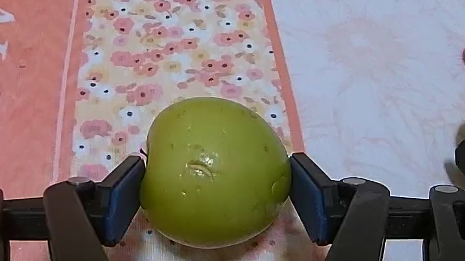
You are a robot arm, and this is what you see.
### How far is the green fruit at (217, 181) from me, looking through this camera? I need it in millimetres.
It's roughly 126 millimetres from the lens.

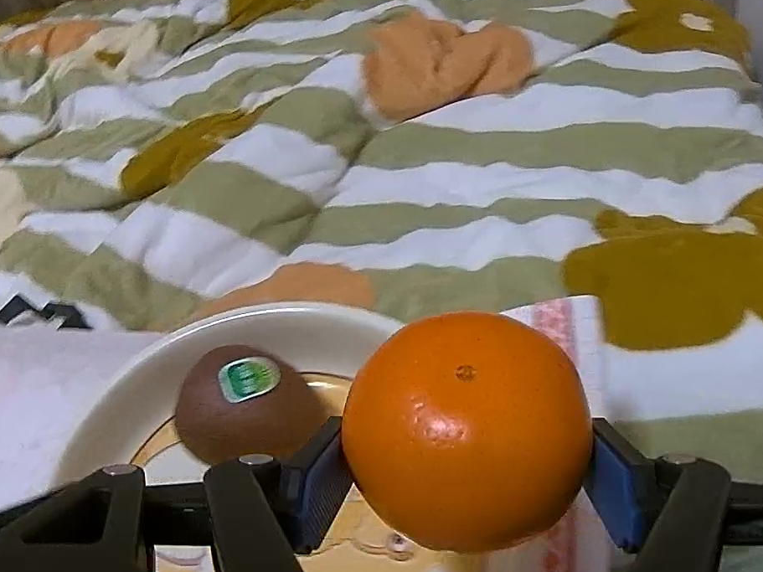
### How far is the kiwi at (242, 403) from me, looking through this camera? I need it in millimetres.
It's roughly 221 millimetres from the lens.

